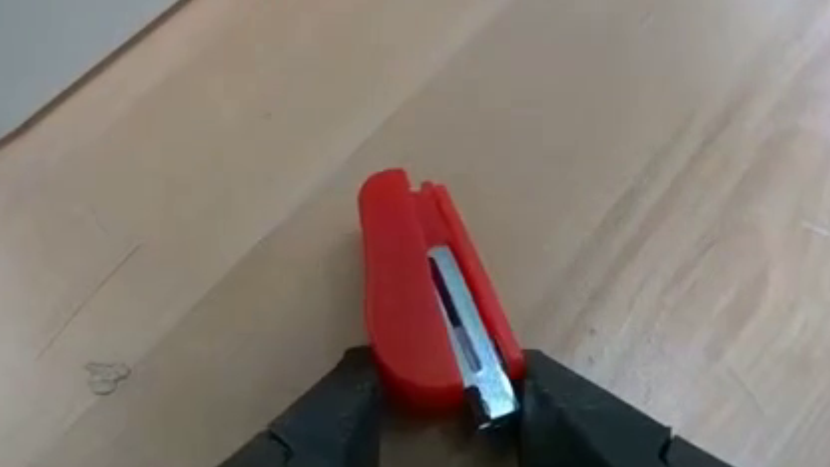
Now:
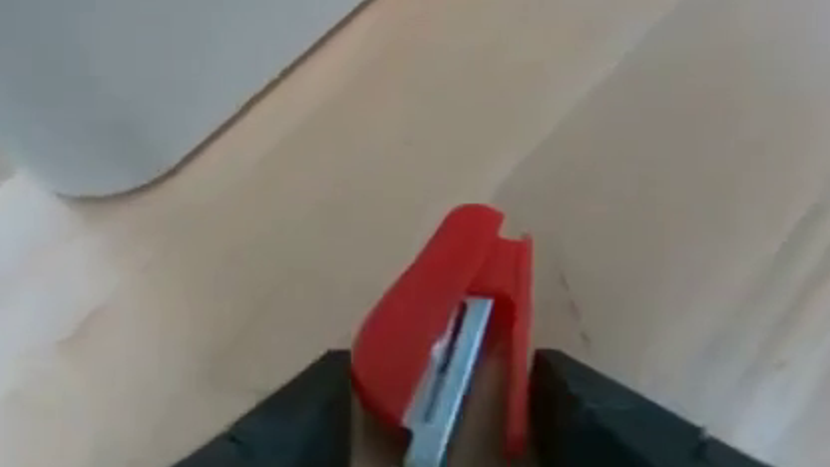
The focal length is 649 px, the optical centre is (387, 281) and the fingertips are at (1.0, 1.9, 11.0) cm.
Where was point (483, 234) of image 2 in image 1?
[404, 193]
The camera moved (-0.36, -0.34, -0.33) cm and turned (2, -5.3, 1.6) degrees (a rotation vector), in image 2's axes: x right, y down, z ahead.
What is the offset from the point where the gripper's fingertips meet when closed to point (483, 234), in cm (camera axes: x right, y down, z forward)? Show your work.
In image 1: (404, 193)
Lens distortion: small
With the camera's turn undone = (404, 193) rotated by (-2, 5.3, -1.6) degrees = (462, 214)
Disparity in x = 462 - 483 = -21 px
Pixels from centre = 462 - 387 = 75 px
Depth = (focal length × move right - pixels from centre × move ahead) / disparity = (649 × (-0.36) - 75 × (-0.33)) / (-21) = (-233.64 - (-24.75)) / (-21) = -208.89 / (-21) = 9.9 cm
Right of the camera = (x - centre x) × depth / focal length = (483 - 387) × 9.9 / 649 = 1.5 cm
Down from the camera = (y - centre y) × depth / focal length = (234 - 281) × 9.9 / 649 = -0.7 cm
From the fingertips = (right, down, depth) - fingertips = (1.5, -0.7, 9.9) - (1.0, 1.9, 11.0) = (0.5, -2.6, -1.1) cm
Between the fingers? no
